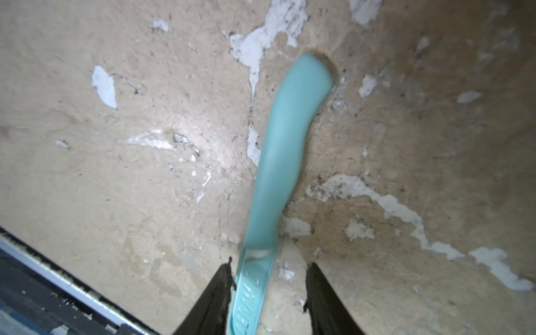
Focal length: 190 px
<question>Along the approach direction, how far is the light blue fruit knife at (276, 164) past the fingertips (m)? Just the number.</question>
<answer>0.014</answer>
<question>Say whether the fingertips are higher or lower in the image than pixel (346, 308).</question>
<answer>higher</answer>
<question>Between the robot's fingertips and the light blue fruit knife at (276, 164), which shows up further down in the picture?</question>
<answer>the robot's fingertips</answer>
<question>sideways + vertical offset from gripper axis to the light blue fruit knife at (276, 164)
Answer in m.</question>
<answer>right by 0.004, up by 0.051</answer>
